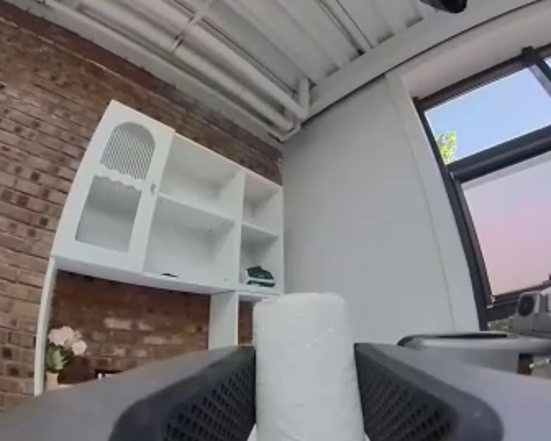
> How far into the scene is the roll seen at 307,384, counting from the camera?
~85 mm
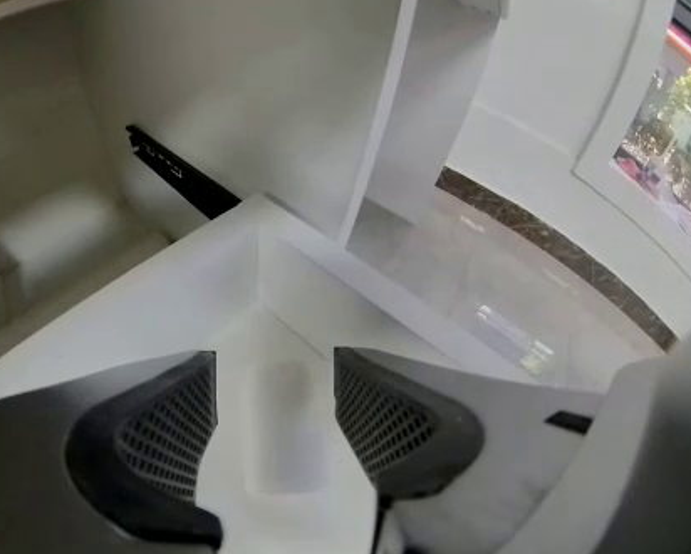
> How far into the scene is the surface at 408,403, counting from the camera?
~80 mm
